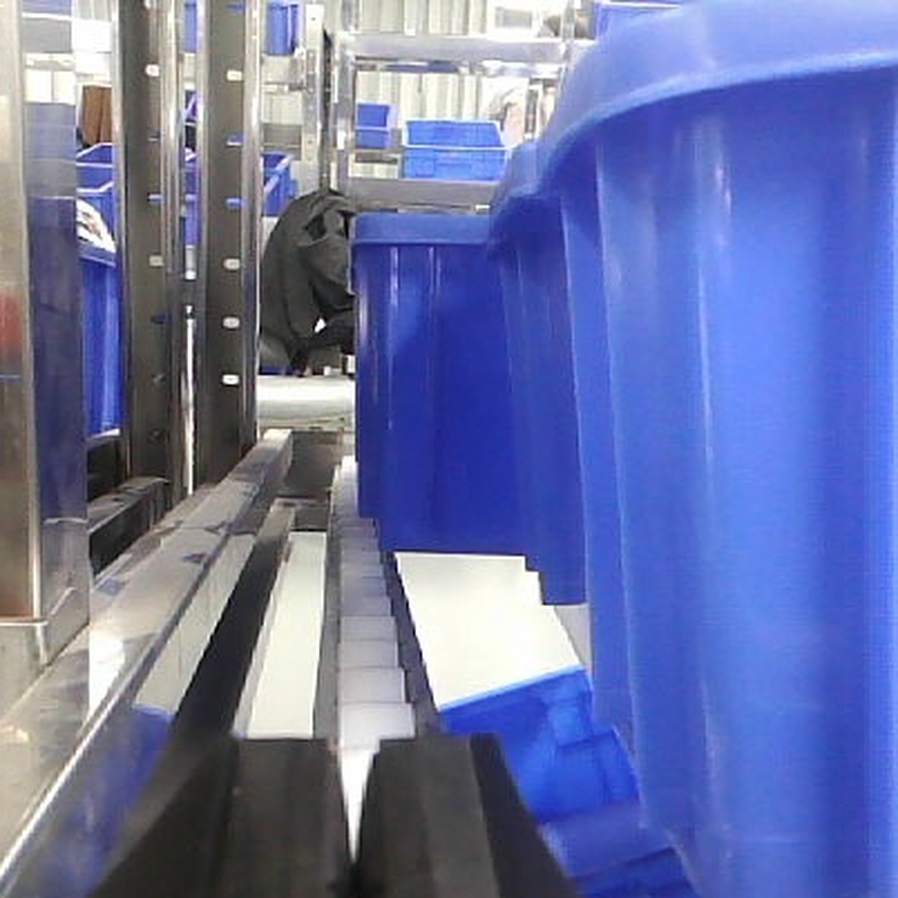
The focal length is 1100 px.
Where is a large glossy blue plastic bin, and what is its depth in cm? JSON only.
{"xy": [434, 378], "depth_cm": 54.3}
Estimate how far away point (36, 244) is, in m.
0.257
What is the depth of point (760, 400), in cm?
18.9
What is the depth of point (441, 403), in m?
0.551
